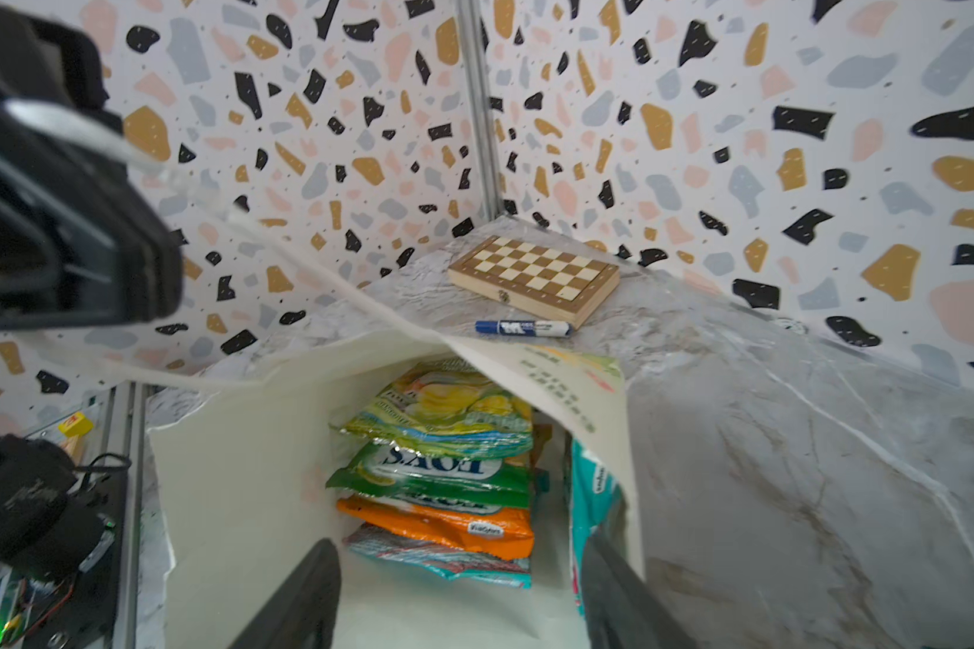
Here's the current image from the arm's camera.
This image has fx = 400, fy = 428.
Can you tell me which way the gripper should slide sideways to line up with the mango packet seen at 498,534? Right.
Could you check whether the green packet seen at 384,470 is right or left of the gripper in this image? Left.
